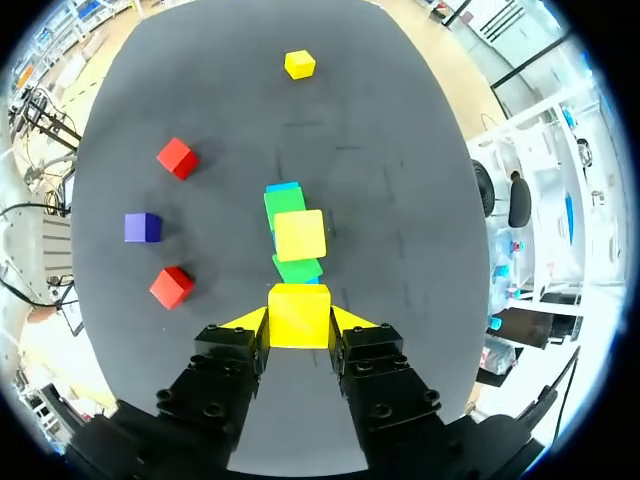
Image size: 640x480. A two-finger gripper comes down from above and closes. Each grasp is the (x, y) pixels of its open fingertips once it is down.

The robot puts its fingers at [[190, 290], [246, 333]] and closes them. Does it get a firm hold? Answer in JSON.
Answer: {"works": false, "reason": "finger_hits_object"}

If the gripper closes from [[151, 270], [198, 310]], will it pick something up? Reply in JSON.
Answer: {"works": true}

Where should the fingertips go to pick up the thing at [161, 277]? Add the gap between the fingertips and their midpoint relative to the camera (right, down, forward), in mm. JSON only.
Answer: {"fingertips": [[159, 268], [192, 304]], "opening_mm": 53, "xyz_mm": [-136, 56, 186]}

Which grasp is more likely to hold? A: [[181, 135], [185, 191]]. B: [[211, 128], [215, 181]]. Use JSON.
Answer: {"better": "A", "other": "misses"}

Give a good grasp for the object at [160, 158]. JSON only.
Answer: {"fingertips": [[163, 144], [201, 182]]}

